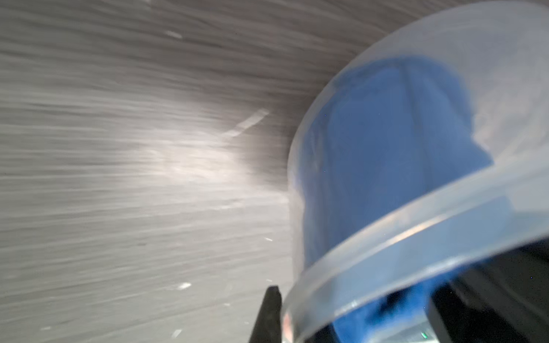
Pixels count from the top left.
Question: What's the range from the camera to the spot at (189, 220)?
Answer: 0.137 m

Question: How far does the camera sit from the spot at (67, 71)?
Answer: 0.083 m

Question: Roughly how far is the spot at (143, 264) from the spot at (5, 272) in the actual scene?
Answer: 0.054 m

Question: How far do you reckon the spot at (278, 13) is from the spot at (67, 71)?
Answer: 0.074 m

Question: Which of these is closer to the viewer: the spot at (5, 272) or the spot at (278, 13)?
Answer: The spot at (278, 13)

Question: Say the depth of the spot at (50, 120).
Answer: 0.089 m

